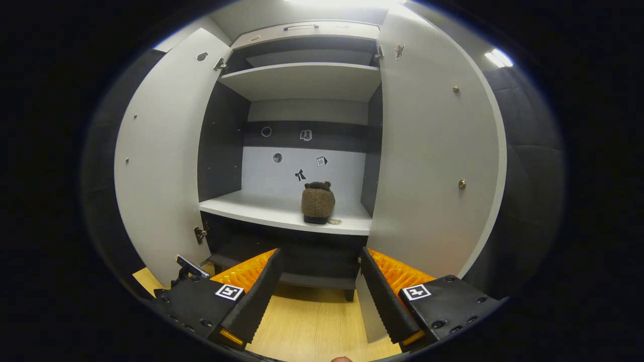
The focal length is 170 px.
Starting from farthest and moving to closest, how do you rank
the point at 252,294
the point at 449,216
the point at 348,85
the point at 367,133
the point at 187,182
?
the point at 367,133
the point at 348,85
the point at 187,182
the point at 449,216
the point at 252,294

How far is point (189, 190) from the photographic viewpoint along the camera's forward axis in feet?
1.03

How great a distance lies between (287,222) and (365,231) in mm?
172

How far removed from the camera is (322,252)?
513 millimetres

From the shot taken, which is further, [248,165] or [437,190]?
[248,165]

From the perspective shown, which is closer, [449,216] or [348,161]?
[449,216]

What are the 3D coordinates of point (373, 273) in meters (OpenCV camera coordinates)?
(0.038, 0.077, 0.103)

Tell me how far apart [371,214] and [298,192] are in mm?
316

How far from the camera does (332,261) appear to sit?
0.46 meters

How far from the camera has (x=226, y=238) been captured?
475mm

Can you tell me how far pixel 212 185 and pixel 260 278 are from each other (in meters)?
0.47

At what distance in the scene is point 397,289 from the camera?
0.234 feet

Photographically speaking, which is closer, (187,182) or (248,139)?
(187,182)

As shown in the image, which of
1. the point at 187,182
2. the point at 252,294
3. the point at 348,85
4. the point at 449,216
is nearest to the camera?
the point at 252,294

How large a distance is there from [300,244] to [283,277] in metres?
0.20

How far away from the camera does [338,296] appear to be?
0.41m

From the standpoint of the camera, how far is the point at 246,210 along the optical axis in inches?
15.19

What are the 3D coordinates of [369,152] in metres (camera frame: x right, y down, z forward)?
(0.162, -0.128, 0.535)

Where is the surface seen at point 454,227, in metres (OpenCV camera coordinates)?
(0.107, 0.039, 0.095)

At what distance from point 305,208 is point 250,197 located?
0.915 feet

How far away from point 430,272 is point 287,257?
0.45 meters

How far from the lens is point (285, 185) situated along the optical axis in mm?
632

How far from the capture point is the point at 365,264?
0.12 meters
